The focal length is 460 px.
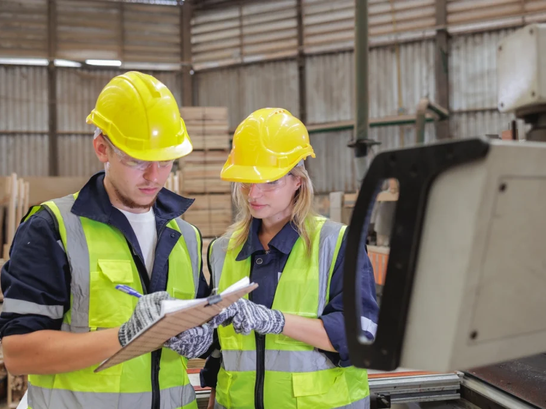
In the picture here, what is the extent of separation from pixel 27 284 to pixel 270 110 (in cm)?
125

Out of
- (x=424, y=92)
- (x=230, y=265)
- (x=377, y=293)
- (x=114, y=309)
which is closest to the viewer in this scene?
(x=114, y=309)

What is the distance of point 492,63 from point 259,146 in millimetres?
9262

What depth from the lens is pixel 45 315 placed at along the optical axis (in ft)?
4.75

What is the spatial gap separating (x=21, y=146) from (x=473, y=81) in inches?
420

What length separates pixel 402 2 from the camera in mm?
10146

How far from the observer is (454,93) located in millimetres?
9987

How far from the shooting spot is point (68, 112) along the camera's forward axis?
451 inches

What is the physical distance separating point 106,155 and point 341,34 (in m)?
9.93

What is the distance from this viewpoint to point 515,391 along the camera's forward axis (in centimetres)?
215

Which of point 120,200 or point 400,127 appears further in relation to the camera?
point 400,127

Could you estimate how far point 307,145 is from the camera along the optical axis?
2.14m

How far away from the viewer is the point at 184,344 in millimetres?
1536

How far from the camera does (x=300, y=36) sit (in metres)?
11.0

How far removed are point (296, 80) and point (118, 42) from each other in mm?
4588

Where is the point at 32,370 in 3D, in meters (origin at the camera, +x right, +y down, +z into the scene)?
(-0.75, 0.52, 1.43)

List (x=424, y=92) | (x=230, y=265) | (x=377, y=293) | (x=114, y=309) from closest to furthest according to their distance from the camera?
(x=114, y=309), (x=230, y=265), (x=377, y=293), (x=424, y=92)

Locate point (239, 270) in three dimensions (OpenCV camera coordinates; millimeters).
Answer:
(-146, 289, 1987)

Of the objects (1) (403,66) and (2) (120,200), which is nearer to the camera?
(2) (120,200)

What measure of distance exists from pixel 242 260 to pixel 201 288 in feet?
0.69

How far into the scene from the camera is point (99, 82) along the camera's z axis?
11.6 meters

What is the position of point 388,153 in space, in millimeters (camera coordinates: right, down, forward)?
(210, -93, 840)
